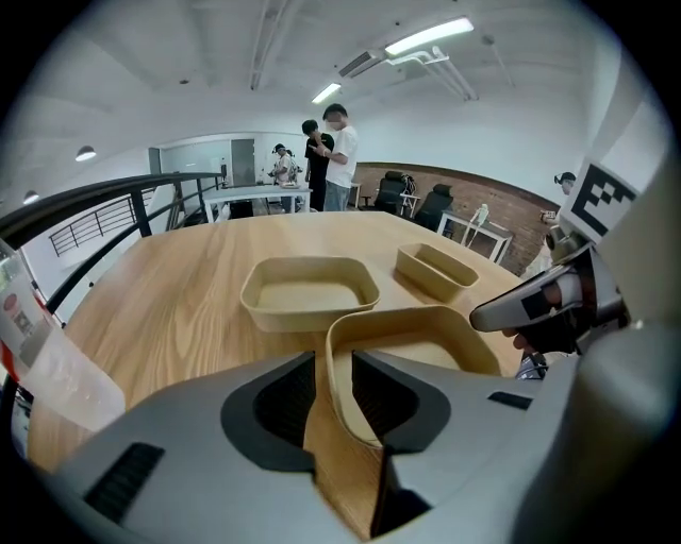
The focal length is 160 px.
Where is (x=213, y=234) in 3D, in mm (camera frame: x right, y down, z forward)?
(-371, -115, 410)

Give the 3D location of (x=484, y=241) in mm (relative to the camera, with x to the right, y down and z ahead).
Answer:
(2363, -485, 1993)

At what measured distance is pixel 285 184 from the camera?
176.3 cm

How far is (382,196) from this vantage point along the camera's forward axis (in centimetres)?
251.2

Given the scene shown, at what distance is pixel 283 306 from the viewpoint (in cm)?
21.2

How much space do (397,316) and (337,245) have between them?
265 millimetres

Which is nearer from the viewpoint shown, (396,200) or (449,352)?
(449,352)

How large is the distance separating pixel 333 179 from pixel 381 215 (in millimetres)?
938

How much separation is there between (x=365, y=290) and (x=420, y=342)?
0.10 metres

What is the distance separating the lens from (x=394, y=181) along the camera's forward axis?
2374 millimetres

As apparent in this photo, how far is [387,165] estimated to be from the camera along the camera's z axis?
3.15 meters

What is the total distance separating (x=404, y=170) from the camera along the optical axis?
284.0 centimetres

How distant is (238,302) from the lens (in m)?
0.21

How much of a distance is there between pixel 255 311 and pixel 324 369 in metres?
0.09

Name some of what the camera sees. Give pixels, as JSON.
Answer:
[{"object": "table", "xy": [160, 286]}]

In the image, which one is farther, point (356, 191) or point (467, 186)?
point (356, 191)

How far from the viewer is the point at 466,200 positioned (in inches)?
80.09

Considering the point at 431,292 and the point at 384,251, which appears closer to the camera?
the point at 431,292
